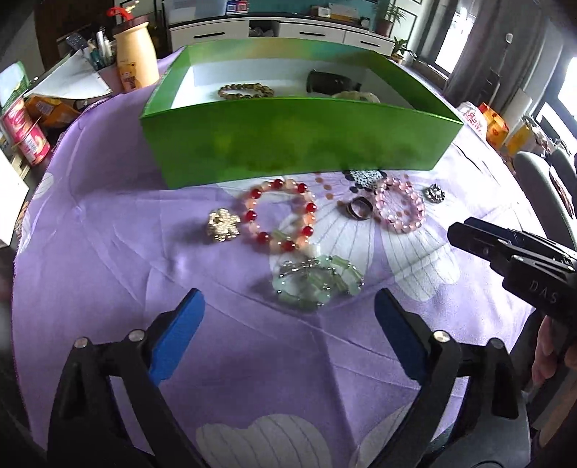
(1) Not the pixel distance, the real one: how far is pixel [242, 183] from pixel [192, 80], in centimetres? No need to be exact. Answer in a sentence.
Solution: Between pixel [242, 183] and pixel [192, 80], the distance is 21 cm.
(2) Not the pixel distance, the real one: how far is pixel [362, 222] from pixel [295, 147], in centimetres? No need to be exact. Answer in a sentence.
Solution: Between pixel [362, 222] and pixel [295, 147], the distance is 8 cm.
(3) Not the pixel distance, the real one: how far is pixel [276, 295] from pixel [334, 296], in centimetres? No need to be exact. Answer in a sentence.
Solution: Between pixel [276, 295] and pixel [334, 296], the distance is 4 cm.
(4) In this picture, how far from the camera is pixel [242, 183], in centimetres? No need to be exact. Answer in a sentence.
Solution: Pixel [242, 183] sits 17 cm from the camera.
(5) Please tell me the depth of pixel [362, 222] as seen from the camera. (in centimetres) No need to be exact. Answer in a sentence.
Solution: In this image, the depth of pixel [362, 222] is roughly 17 cm.
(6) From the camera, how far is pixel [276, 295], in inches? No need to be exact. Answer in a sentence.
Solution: The distance from the camera to pixel [276, 295] is 5 in.
